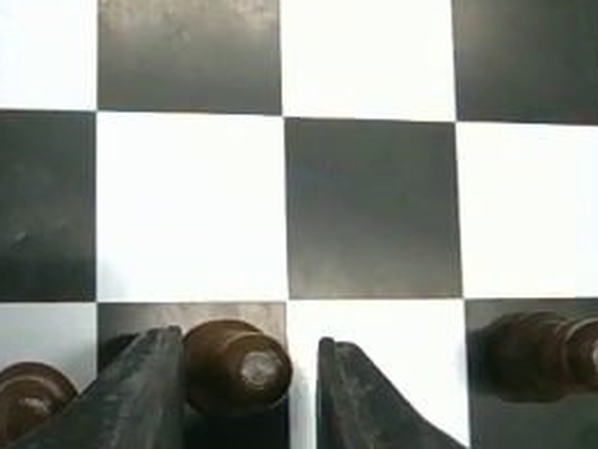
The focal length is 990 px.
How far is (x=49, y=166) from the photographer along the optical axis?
0.161 m

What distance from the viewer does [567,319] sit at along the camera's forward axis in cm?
16.9

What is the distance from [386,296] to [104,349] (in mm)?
49

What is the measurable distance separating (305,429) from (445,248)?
0.040 metres

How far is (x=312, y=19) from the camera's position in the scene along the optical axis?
17.5cm

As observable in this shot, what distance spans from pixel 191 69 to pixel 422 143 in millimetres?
43

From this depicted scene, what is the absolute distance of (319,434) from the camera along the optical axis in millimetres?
141

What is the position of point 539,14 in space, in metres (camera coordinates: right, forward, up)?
(0.044, 0.186, 0.039)

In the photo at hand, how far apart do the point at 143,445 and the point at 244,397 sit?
0.040m

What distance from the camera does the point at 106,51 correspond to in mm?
166

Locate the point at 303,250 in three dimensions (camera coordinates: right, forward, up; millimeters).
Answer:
(1, 169, -5)

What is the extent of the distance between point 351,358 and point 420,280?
45 millimetres

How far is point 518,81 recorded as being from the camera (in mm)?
183

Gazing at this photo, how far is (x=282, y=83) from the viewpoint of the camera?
17.2cm

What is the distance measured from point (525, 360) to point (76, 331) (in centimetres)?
7.4

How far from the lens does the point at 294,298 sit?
0.167 meters

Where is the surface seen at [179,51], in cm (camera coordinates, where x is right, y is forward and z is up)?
(-2.0, 16.8, 2.9)

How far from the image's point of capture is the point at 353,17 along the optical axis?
0.580 ft
